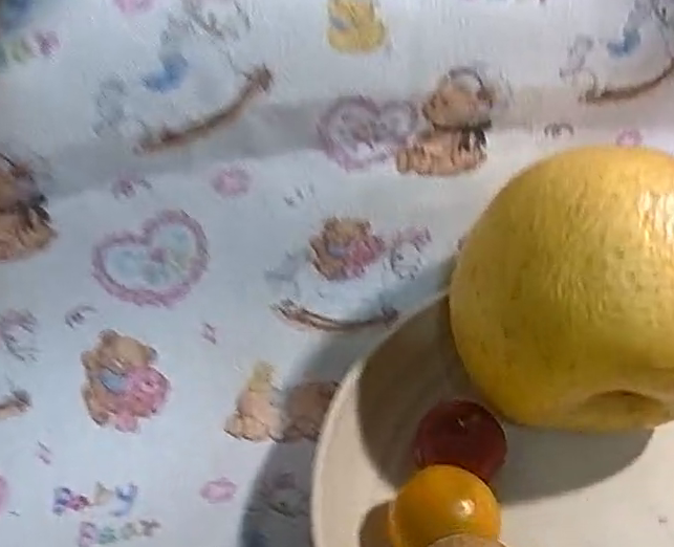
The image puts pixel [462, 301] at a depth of 176 mm.
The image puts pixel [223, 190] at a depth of 187 mm.
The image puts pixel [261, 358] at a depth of 218 mm.
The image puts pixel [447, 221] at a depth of 211 mm.
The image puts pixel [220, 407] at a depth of 212 mm.
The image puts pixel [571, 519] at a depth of 163 mm.
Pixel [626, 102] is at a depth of 195 mm.
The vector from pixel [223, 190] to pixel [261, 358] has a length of 62 mm.
